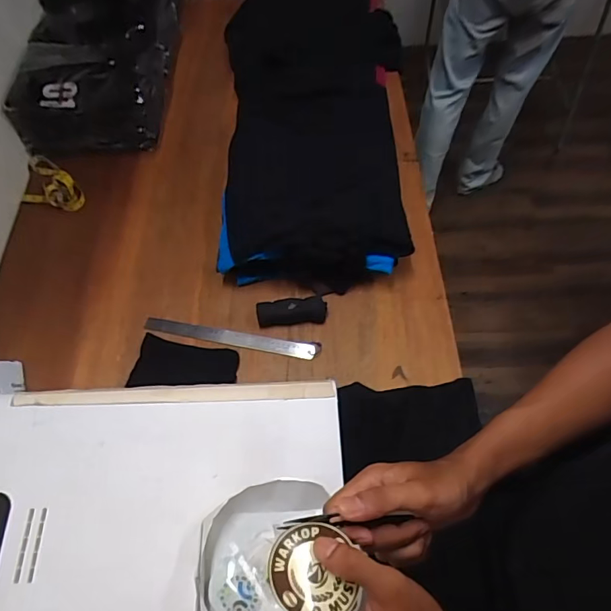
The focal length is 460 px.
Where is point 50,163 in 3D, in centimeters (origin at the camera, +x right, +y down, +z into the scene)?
(-60.3, -32.1, 116.0)

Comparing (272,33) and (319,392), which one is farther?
(272,33)

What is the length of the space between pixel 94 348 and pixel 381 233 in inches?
22.41

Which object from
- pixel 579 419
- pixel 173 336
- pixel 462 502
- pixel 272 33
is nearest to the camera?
pixel 462 502

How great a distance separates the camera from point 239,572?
1.542 ft

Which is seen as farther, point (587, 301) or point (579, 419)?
point (587, 301)

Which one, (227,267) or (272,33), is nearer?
(227,267)

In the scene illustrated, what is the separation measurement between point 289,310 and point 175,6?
1.07 metres

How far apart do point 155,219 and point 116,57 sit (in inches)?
15.02

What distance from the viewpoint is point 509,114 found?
185.4 centimetres

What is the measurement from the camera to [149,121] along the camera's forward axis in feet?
3.66

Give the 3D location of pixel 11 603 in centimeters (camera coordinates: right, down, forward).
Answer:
(-32.5, 33.0, 46.3)

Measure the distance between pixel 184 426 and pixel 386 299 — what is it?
470mm

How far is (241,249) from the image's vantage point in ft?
2.85

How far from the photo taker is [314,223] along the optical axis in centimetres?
85.5

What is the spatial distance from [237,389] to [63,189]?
719 mm

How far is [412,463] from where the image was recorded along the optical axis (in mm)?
363

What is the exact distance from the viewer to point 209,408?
0.59 metres

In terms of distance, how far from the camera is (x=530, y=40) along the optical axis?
166.2 cm

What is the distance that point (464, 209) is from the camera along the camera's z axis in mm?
2081

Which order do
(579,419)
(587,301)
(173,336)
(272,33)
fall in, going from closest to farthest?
(579,419)
(173,336)
(272,33)
(587,301)

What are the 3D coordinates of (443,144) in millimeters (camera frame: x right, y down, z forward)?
(533, -598, 1907)

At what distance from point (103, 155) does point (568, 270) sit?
69.43 inches
